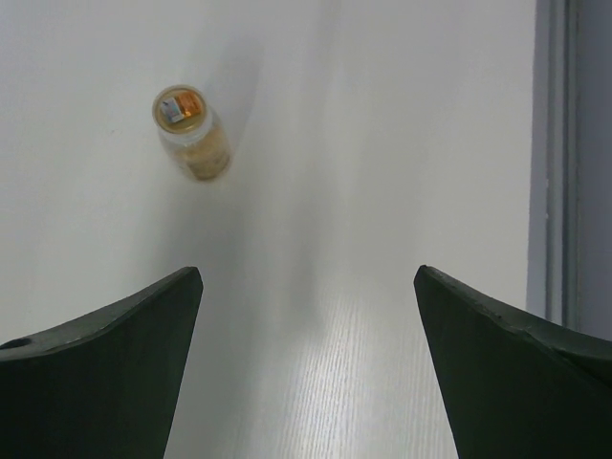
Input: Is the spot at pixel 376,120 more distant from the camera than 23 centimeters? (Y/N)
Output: Y.
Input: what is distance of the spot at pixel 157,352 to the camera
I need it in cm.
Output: About 10.7 centimeters.
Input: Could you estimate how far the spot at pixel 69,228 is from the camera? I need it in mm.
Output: About 331 millimeters.
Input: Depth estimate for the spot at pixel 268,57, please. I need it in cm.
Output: About 37.5 centimeters.
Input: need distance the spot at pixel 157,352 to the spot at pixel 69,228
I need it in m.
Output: About 0.284 meters.
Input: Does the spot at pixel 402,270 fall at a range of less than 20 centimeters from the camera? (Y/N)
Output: N.
